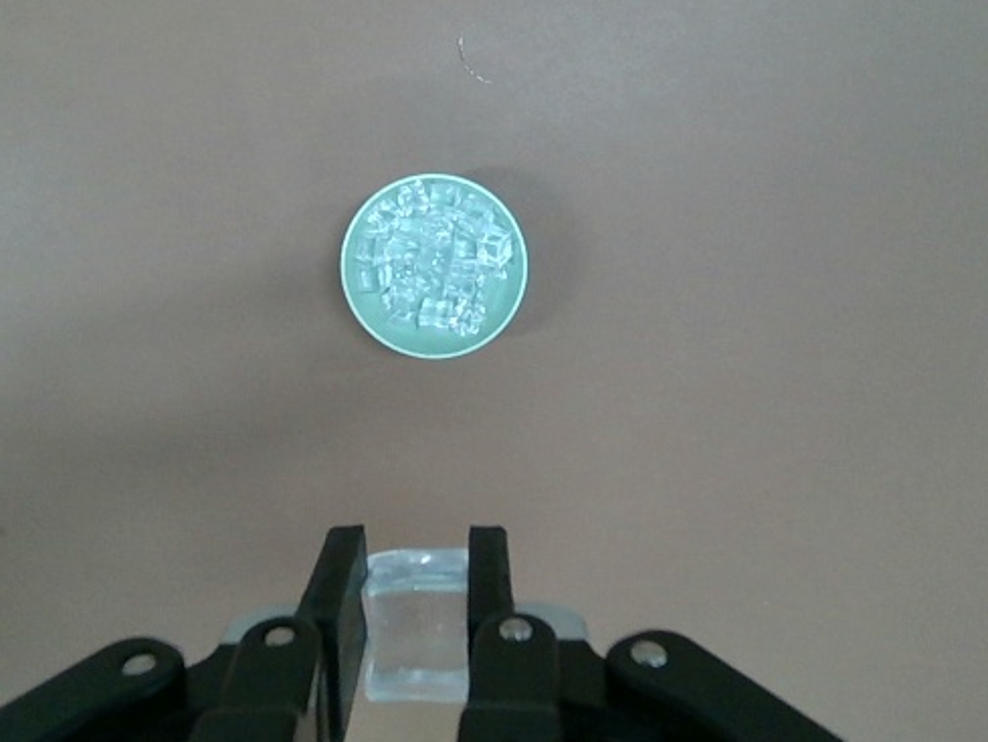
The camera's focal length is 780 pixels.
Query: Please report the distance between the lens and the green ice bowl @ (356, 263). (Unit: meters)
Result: about 0.57 m
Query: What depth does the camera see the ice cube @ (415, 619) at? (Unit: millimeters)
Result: about 159 mm
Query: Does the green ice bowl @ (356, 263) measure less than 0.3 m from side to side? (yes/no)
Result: yes
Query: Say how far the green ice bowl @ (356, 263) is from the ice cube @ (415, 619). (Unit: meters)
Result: about 0.43 m
